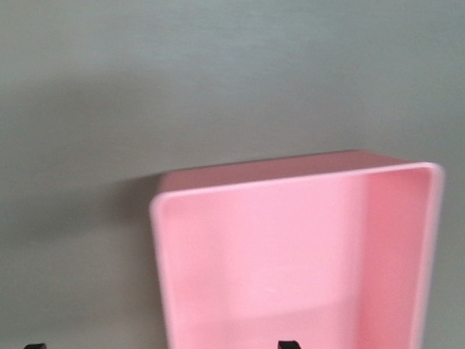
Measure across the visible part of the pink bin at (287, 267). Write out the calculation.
Physical size: about 25.1 cm
Opposite edges: (166, 324), (424, 294)
Apparent size = sqrt((424 - 166)^2 + (324 - 294)^2) = 260 px
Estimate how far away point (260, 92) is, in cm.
38.4
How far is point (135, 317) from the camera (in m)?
0.46
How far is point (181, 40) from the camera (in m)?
0.36
